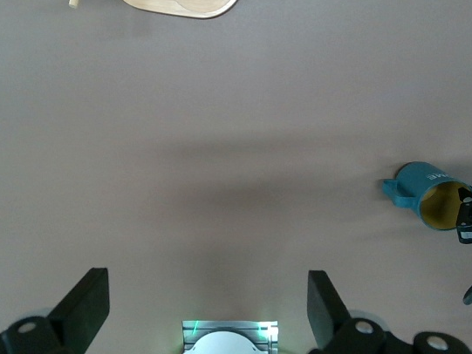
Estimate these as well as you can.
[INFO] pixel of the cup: <425, 192>
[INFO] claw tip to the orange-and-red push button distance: Not in frame
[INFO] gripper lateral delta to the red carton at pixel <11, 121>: Red carton not found
